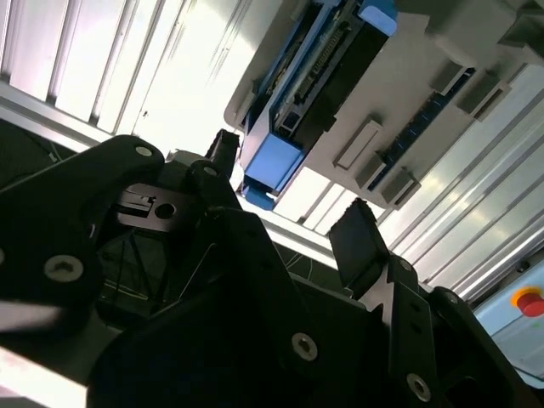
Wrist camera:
Please tell me the depth of the surface at 462,296 as seen from the camera. In inches, please. Reply in plain English. Answer: From the viewpoint of this photo, the surface at 462,296 is 18.0 in away.
From the camera, how far is the surface at 143,173 in inches? Reply in plain English. Answer: The camera depth at the surface at 143,173 is 3.7 in.
What's the range from the camera to the surface at 526,316 in inches? Reply in plain English. Answer: The estimated depth of the surface at 526,316 from the camera is 17.2 in.
